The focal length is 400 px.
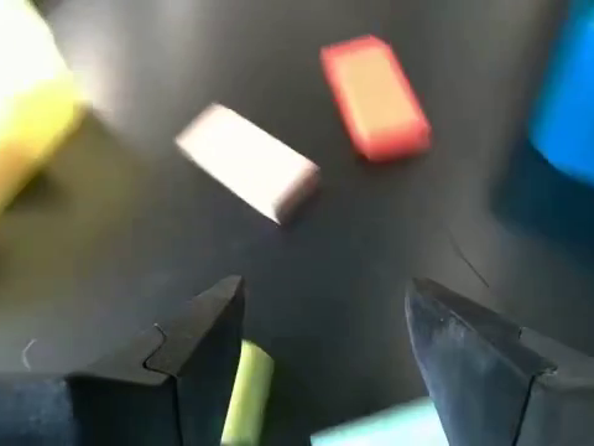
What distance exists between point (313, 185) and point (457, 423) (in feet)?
0.415

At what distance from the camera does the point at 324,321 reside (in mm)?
161

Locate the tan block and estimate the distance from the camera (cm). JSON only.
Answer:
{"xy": [250, 161], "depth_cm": 18.2}

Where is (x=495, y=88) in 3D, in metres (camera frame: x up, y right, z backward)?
(0.068, 0.101, -0.203)

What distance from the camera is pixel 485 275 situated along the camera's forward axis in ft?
0.524

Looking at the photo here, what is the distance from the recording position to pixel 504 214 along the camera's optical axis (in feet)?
0.561

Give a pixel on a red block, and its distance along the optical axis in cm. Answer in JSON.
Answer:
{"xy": [375, 96], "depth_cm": 19.1}

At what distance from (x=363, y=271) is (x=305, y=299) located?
0.088 feet

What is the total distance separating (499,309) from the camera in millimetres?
154

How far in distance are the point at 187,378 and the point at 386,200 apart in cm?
13.8

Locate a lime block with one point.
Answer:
[248, 390]

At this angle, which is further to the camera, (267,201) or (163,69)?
(163,69)

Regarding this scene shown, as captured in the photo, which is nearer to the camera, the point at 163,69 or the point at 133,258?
the point at 133,258

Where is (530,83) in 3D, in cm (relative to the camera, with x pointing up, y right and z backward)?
(7.0, 11.7, -20.1)

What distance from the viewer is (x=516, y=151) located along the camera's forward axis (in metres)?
0.184

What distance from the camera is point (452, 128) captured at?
19.6 cm

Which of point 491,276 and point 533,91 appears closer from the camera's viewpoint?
point 491,276

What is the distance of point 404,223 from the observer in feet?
0.578

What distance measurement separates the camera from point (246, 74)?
0.235m

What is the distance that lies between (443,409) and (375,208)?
0.106 metres
